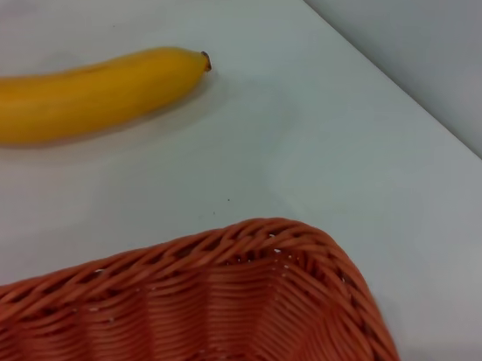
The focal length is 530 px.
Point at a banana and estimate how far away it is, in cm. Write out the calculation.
Pixel: (88, 95)
Endpoints: (90, 65), (101, 131)
Apparent size = sqrt((101 - 90)^2 + (131 - 65)^2) = 67 px
True size ≈ 4.0 cm
Depth = focal length * true size / apparent size = 530 * 4.0 / 67 = 31.6 cm
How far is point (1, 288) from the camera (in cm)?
19.9
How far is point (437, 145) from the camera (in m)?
0.362
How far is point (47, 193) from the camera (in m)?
0.313
